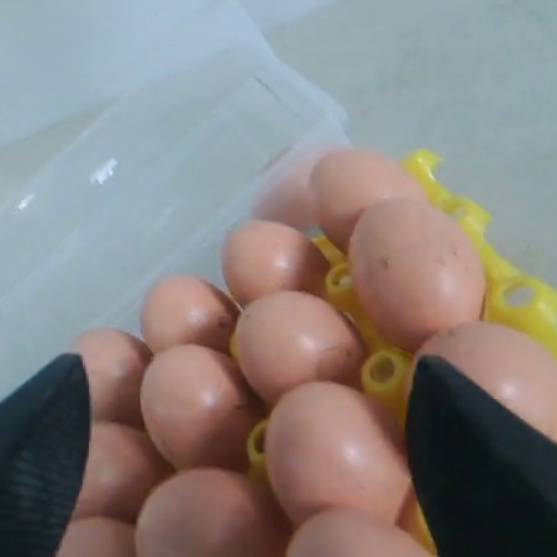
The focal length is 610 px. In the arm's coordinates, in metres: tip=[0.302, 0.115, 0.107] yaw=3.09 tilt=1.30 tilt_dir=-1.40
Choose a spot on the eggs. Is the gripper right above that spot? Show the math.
Eggs: at (288, 341)
Where the gripper would land: (411, 528)
Error right in the picture ≈ -0.026 m
Error up in the picture ≈ 0.067 m
Picture right, in the arm's axes = (cos(yaw), sin(yaw)) = (cos(3.09), sin(3.09)) = (-0.999, 0.052)
Picture up, in the arm's axes = (-sin(yaw), cos(yaw)) = (-0.052, -0.999)
Move = error right · picture right + error up · picture up = -0.026 · (-0.999, 0.052) + 0.067 · (-0.052, -0.999) = (0.022, -0.068) m
Target = tip + move = (0.302, 0.115) + (0.022, -0.068) = (0.324, 0.047) m
Length of the move = √(0.022² + (-0.068)²) = 0.071 m
Lined up (within 0.02 m)? 0.071 ≥ 0.02, so no
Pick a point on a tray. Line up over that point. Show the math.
Tray: at (518, 293)
Where the gripper would land: (411, 528)
Error right in the picture ≈ 0.047 m
Error up in the picture ≈ 0.066 m
Picture right, in the arm's axes = (cos(yaw), sin(yaw)) = (cos(3.09), sin(3.09)) = (-0.999, 0.052)
Picture up, in the arm's axes = (-sin(yaw), cos(yaw)) = (-0.052, -0.999)
Move = error right · picture right + error up · picture up = 0.047 · (-0.999, 0.052) + 0.066 · (-0.052, -0.999) = (-0.050, -0.063) m
Target = tip + move = (0.302, 0.115) + (-0.050, -0.063) = (0.252, 0.052) m
Length of the move = √((-0.050)² + (-0.063)²) = 0.080 m
Lined up before the move (within 0.02 m)? 0.080 ≥ 0.02, so no
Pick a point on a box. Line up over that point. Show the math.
Box: at (109, 174)
Where the gripper would land: (411, 528)
Error right in the picture ≈ -0.224 m
Error up in the picture ≈ 0.375 m
Picture right, in the arm's axes = (cos(yaw), sin(yaw)) = (cos(3.09), sin(3.09)) = (-0.999, 0.052)
Picture up, in the arm's axes = (-sin(yaw), cos(yaw)) = (-0.052, -0.999)
Move = error right · picture right + error up · picture up = -0.224 · (-0.999, 0.052) + 0.375 · (-0.052, -0.999) = (0.204, -0.386) m
Target = tip + move = (0.302, 0.115) + (0.204, -0.386) = (0.506, -0.271) m
Length of the move = √(0.204² + (-0.386)²) = 0.437 m
Lined up before the move (within 0.02 m)? 0.437 ≥ 0.02, so no
